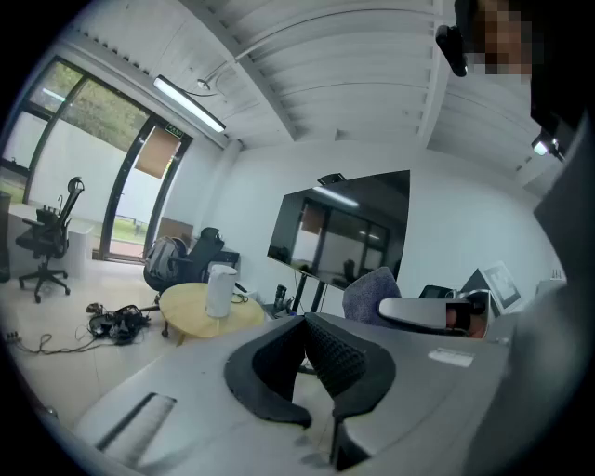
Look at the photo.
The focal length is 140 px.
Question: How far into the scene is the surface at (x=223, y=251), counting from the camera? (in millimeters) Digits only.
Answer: 1644

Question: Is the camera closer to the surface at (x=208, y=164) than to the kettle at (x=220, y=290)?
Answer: Nope

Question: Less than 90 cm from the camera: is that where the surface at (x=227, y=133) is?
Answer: Nope

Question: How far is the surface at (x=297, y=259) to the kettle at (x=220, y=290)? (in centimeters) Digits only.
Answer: 61.1

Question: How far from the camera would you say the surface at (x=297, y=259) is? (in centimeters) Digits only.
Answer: 107.4

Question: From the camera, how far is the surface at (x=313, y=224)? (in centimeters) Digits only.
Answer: 102.7

